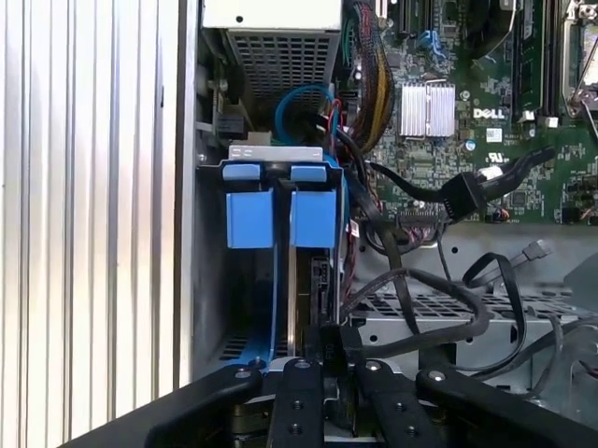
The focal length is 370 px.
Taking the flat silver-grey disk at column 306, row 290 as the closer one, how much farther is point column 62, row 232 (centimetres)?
15.2 centimeters
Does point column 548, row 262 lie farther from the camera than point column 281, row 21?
Yes
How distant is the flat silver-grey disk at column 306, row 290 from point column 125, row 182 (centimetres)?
23.3 centimeters
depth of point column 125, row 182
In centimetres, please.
33.2 centimeters
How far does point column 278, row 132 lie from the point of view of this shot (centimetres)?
23.8 centimeters
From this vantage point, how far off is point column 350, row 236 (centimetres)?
26.0 centimeters
